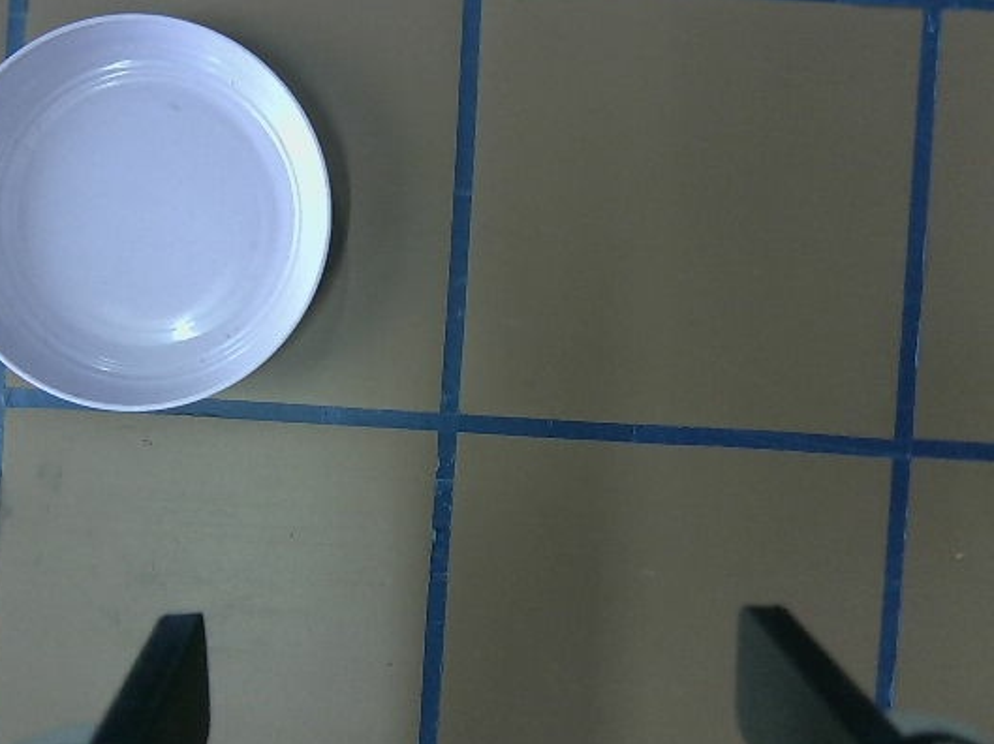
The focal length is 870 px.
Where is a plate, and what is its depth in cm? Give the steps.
Position in the image: (132, 211)
Opposite edges: (132, 15), (132, 410)
Apparent span = 410 - 15 = 395 px
True span ≈ 19.7 cm
Depth = focal length · true span / apparent span = 870 · 19.7 / 395 = 43.4 cm
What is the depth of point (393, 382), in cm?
45.7
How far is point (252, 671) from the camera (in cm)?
45.8
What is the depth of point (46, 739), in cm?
45.9
